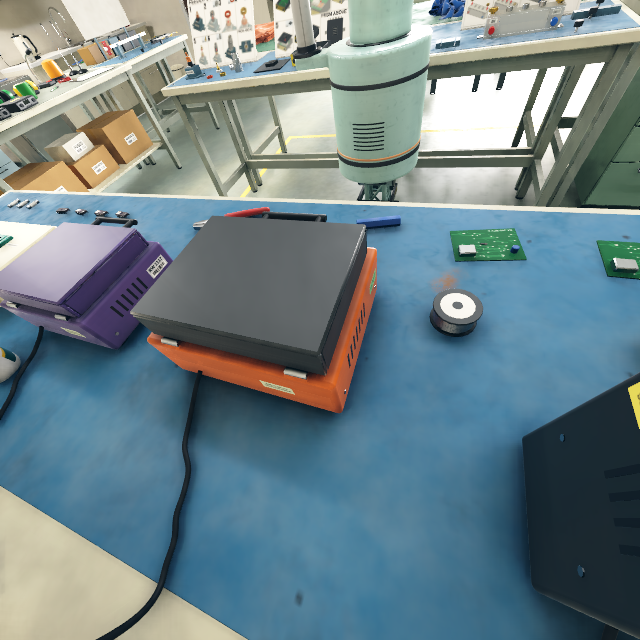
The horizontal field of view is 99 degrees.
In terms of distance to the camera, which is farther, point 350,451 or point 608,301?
point 608,301

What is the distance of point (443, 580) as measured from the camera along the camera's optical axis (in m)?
0.233

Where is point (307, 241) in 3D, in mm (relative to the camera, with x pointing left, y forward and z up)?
(14, 315, 90)

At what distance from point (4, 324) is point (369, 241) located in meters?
0.724

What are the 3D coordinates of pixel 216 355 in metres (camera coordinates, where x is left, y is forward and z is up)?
(0.113, 0.298, -0.039)

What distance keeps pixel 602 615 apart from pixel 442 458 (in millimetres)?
140

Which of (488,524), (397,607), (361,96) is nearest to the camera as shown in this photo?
(397,607)

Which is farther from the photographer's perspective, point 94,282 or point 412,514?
point 94,282

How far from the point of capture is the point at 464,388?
0.322 metres

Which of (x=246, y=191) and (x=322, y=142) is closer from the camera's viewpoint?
(x=246, y=191)

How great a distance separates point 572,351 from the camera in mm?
327

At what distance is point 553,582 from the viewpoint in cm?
19.1

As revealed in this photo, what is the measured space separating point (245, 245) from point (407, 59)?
0.768 metres

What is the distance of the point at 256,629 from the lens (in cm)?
23.5

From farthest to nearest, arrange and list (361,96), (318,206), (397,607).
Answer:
(361,96) → (318,206) → (397,607)

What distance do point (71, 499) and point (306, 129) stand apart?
3.600 metres

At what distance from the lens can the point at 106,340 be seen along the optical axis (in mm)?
415

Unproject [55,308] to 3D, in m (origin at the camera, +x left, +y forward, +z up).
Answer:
(0.368, 0.381, 0.016)

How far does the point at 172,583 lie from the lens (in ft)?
0.860

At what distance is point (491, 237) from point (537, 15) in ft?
4.021

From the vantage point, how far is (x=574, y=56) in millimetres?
1000

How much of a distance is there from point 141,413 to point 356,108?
0.932 m

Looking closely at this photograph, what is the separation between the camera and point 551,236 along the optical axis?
0.436 meters
